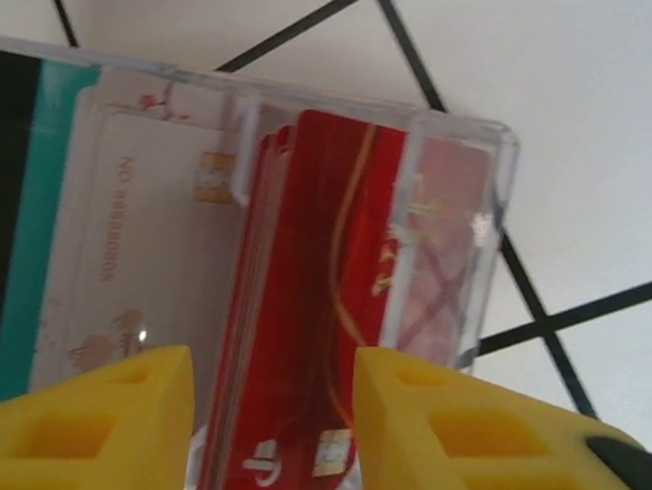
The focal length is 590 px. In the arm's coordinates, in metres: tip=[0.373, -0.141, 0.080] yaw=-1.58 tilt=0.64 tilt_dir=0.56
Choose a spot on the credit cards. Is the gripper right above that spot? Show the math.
Credit cards: pixel (193, 261)
Going straight down, the gripper lands at: (321, 336)
Error right in the picture ≈ -0.024 m
Error up in the picture ≈ 0.015 m
Picture right, in the arm's axes = (cos(yaw), sin(yaw)) = (cos(-1.58), sin(-1.58)) = (-0.009, -1.000)
Picture up, in the arm's axes = (-sin(yaw), cos(yaw)) = (1.000, -0.009)
Move = error right · picture right + error up · picture up = -0.024 · (-0.009, -1.000) + 0.015 · (1.000, -0.009) = (0.015, 0.024) m
New position = tip + move = (0.373, -0.141) + (0.015, 0.024) = (0.388, -0.117) m
Distance to move = √(0.015² + 0.024²) = 0.028 m
Lined up (within 0.02 m)? 0.028 ≥ 0.02, so no
